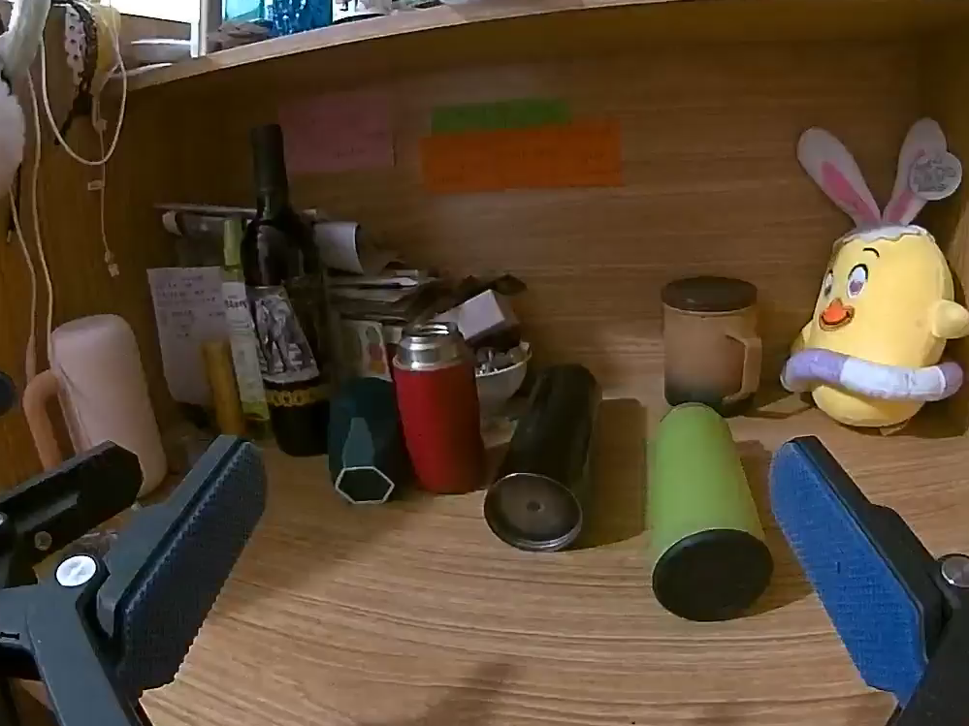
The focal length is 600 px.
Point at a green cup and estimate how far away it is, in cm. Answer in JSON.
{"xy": [712, 565], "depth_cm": 27.2}
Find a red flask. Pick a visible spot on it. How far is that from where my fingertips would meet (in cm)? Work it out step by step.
Where the fingertips would meet: at (519, 439), depth: about 12.9 cm
Red flask: at (432, 368), depth: about 41.7 cm
Forward = object depth - fingertip depth = 41.7 - 12.9 = 28.8 cm
Right of the fingertips: about -6.0 cm
Down from the fingertips: about 3.0 cm
Distance = sqrt(forward^2 + right^2 + down^2) = sqrt(28.8^2 + (-6.0)^2 + 3.0^2) = 29.6 cm
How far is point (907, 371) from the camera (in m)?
0.38
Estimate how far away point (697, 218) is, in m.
0.57
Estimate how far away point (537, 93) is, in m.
0.58
